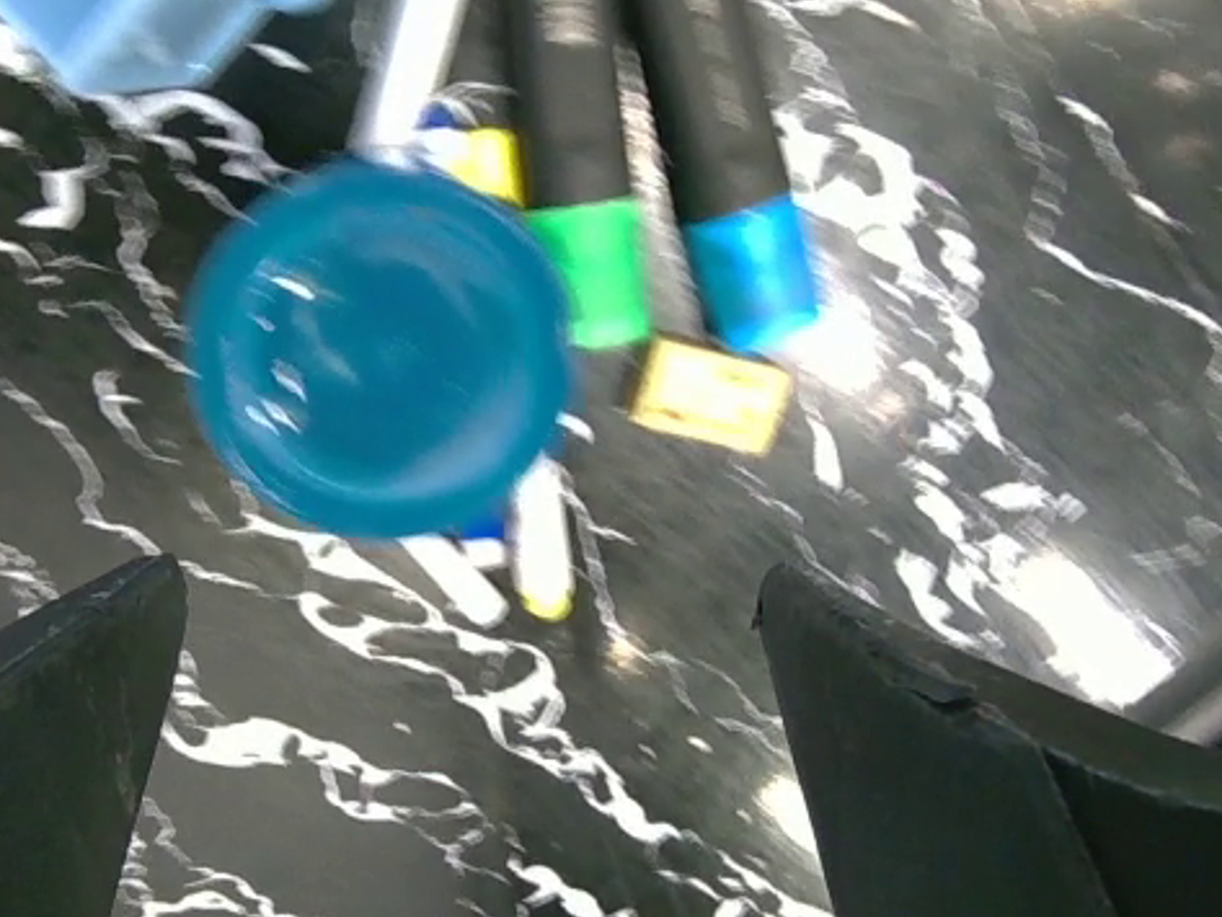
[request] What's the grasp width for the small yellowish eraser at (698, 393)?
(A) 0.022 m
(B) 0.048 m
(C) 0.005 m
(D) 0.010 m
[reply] A
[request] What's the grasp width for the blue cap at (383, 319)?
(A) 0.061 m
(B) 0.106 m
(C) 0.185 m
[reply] A
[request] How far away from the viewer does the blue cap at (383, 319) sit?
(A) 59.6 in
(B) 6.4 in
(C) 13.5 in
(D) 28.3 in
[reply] B
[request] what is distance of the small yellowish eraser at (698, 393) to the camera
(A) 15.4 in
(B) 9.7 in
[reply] B
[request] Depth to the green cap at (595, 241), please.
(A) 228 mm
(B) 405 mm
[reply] A
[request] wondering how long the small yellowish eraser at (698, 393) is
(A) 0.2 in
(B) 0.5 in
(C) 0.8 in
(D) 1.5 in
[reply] D
